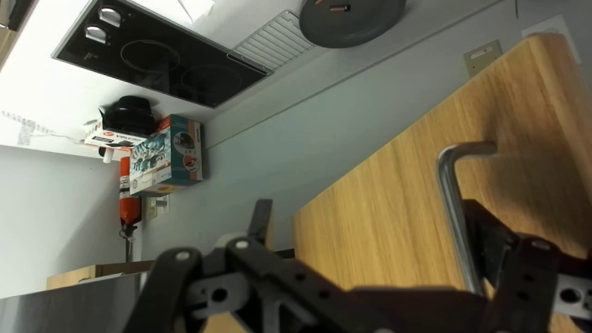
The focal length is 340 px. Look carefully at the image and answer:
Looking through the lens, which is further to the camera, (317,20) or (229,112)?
(229,112)

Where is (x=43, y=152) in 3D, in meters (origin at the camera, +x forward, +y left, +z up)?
(1.462, 1.093, 0.063)

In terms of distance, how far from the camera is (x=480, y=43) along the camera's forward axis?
74.6 centimetres

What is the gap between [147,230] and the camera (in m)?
1.531

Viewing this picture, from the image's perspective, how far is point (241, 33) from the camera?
0.881 meters

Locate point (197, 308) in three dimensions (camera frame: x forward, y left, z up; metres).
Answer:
(0.112, 0.033, -0.047)

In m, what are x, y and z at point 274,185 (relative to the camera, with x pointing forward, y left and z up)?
(1.098, 0.075, -0.059)

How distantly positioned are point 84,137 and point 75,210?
358mm

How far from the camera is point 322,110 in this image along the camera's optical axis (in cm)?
101.0

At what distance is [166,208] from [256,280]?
147.9 centimetres

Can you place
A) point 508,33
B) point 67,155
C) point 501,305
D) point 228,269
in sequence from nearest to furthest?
point 501,305 < point 228,269 < point 508,33 < point 67,155

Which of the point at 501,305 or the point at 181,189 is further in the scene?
the point at 181,189

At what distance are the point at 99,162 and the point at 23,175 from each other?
290 mm

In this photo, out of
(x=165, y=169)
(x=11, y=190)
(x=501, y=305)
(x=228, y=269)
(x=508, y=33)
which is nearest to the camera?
(x=501, y=305)

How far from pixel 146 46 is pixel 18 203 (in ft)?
3.173

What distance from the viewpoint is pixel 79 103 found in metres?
1.109

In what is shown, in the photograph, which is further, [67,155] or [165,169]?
[67,155]

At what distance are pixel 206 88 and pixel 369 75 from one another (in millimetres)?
531

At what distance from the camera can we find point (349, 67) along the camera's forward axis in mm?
961

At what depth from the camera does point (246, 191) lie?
3.853 feet

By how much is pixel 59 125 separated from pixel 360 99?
3.565ft

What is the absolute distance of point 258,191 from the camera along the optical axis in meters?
1.140

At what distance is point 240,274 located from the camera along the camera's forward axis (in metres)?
0.109
